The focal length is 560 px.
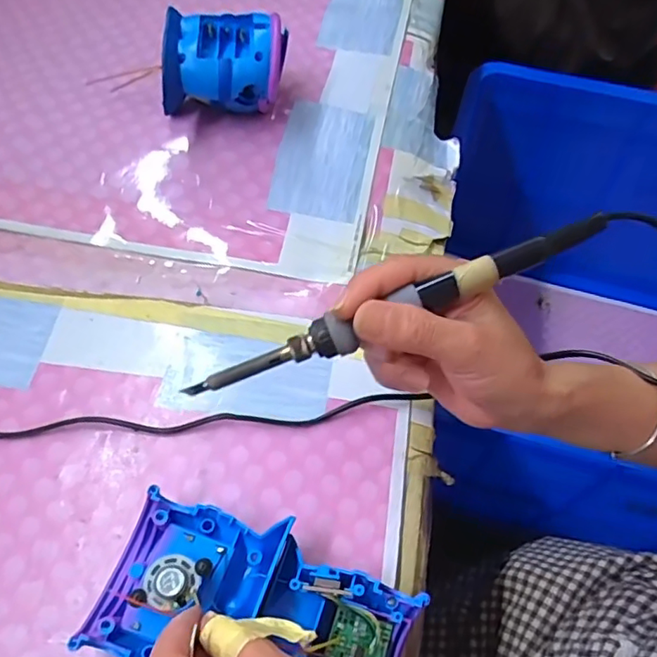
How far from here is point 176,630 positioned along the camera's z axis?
0.787ft

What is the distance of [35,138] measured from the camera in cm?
46.7

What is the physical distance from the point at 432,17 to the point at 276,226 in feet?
0.978

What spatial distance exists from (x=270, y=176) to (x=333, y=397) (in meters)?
0.186

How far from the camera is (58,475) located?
0.347 m

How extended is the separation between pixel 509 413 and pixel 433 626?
0.295 m

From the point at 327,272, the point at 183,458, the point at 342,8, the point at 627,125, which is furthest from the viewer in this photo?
the point at 627,125

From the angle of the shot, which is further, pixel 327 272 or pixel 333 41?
pixel 333 41

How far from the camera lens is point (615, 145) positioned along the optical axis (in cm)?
72.9

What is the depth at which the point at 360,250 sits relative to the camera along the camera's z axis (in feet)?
1.418

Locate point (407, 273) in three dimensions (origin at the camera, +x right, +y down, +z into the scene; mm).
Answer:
(38, -26, 266)

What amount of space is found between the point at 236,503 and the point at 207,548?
0.040 meters

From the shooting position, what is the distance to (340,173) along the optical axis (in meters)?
0.451

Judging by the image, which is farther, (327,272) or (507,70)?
(507,70)

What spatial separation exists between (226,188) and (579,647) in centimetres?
43.0

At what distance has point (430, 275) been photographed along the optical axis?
0.882 feet

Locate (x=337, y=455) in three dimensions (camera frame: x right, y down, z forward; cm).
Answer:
(0.7, 8.0, 34.9)

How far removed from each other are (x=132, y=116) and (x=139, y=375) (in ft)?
0.742

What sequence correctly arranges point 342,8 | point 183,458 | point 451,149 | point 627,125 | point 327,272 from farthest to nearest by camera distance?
point 627,125 > point 342,8 > point 451,149 > point 327,272 > point 183,458

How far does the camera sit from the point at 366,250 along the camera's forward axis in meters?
0.432

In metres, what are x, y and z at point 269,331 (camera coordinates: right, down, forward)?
(-0.040, 0.003, 0.395)

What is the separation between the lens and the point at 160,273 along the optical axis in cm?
42.4
